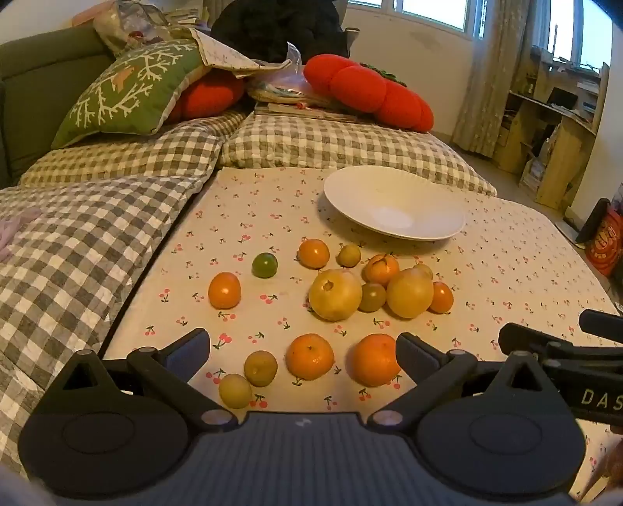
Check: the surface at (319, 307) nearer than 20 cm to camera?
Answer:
No.
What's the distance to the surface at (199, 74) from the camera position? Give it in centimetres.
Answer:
51.3 cm.
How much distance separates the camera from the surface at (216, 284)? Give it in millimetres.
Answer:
269 mm.
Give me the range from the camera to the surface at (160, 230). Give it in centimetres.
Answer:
32.3 cm.
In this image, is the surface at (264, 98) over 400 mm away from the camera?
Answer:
Yes.
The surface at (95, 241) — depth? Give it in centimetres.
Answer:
25.5 cm.
